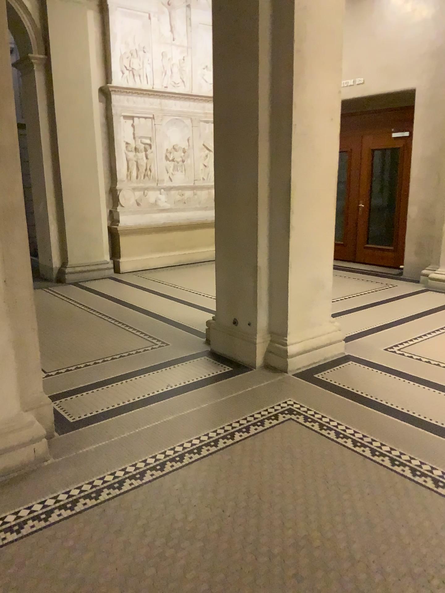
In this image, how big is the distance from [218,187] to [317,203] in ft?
2.66

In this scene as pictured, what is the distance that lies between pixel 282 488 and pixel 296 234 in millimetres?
2043

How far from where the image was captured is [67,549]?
2078mm

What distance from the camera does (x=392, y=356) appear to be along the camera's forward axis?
4191 millimetres

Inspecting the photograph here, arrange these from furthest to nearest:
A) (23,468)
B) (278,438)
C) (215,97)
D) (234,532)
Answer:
1. (215,97)
2. (278,438)
3. (23,468)
4. (234,532)

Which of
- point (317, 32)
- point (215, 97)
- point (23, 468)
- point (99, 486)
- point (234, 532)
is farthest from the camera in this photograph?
point (215, 97)

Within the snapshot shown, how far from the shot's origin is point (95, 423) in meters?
3.12

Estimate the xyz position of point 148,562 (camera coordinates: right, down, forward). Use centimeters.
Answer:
(-30, 111, 200)

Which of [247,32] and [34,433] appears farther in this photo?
[247,32]

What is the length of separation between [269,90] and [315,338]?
79.3 inches

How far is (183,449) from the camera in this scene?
9.27 feet

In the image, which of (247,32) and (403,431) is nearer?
(403,431)

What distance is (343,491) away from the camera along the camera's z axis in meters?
2.43

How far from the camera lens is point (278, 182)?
3801 mm

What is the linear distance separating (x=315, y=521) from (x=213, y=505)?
1.57ft

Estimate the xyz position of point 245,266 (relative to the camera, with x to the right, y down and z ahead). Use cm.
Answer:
(20, -19, 405)

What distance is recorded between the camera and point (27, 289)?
282 cm

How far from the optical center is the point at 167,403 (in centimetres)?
341

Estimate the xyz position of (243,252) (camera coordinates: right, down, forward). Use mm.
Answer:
(179, -307, 4039)

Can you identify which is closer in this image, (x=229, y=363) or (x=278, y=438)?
(x=278, y=438)

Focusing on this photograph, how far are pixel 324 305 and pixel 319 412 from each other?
3.91 ft

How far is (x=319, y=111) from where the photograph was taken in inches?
146

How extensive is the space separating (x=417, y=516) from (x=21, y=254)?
2.41 m
